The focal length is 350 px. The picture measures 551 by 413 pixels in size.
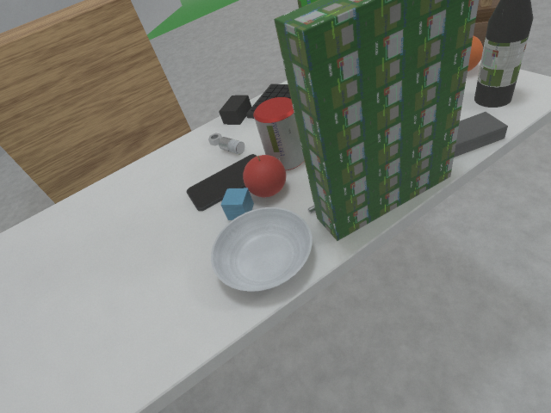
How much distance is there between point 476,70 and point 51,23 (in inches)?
62.57

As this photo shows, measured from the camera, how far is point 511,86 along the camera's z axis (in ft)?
1.985

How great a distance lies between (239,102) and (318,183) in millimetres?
408

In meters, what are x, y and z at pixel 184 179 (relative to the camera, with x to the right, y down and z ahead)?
(-0.178, -0.053, 0.694)

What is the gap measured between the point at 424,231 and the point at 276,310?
4.163 ft

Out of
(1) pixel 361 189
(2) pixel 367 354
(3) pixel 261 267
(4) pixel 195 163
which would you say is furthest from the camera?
(2) pixel 367 354

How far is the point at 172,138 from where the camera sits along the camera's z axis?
196.4 centimetres

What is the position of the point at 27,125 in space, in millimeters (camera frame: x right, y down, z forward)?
(-1097, -359, 1561)

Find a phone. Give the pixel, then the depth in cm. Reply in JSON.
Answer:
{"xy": [218, 185], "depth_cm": 64.3}

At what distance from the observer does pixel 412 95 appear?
40.5 cm

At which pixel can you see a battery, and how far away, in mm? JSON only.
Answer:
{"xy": [232, 145], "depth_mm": 698}

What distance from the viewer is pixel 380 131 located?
0.416 meters

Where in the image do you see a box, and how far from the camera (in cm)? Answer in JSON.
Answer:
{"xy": [235, 109], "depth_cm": 77.0}

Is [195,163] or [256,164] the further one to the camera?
[195,163]

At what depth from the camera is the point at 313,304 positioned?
56.07 inches

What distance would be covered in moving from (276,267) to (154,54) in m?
1.561

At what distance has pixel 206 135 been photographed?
2.595ft

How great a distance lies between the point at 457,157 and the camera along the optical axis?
566 millimetres

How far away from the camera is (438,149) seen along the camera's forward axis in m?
0.487

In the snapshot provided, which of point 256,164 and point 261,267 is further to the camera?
point 256,164
